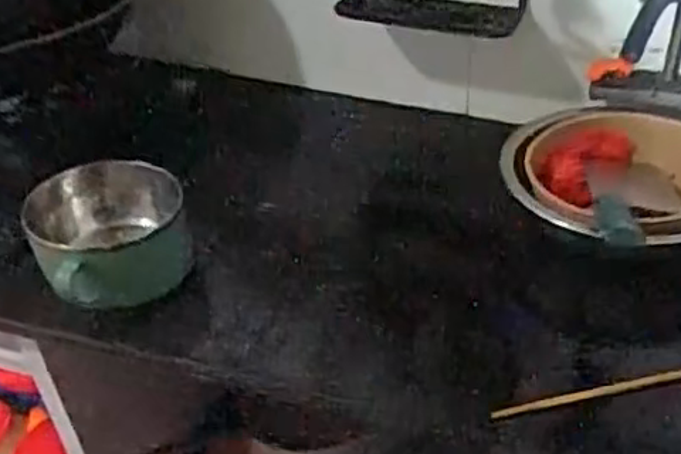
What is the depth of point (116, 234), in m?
0.763
